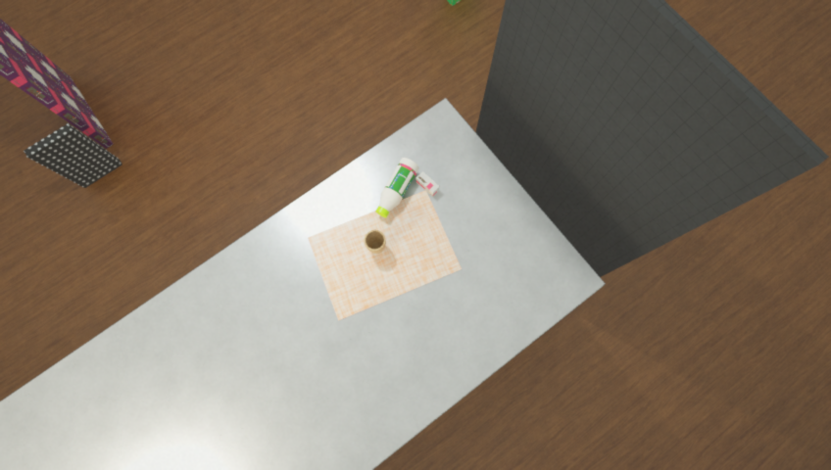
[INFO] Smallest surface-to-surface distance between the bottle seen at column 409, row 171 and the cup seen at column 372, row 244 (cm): 4.7
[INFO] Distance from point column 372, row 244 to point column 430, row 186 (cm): 18.6
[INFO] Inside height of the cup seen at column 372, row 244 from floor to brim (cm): 6.4
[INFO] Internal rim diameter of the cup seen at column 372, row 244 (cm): 4.0
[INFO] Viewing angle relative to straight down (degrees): 15
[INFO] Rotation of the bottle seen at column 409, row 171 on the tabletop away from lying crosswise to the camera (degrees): 62
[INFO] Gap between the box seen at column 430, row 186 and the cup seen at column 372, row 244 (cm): 15.4
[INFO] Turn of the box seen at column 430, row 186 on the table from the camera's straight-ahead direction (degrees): 43
